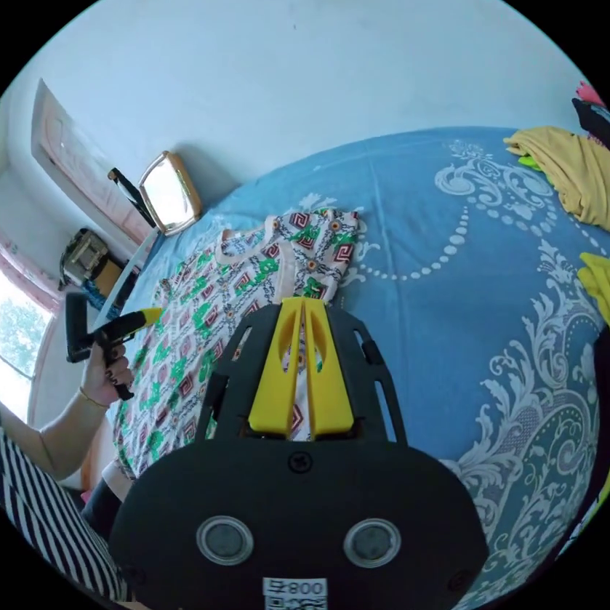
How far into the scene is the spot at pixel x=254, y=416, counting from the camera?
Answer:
about 0.061 m
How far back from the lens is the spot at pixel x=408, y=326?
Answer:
about 0.216 m
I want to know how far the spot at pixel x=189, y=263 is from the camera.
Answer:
about 0.619 m
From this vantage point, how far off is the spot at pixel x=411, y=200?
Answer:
about 0.314 m
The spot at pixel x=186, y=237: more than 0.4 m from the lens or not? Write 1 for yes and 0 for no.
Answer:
1
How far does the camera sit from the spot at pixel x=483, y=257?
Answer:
about 0.203 m
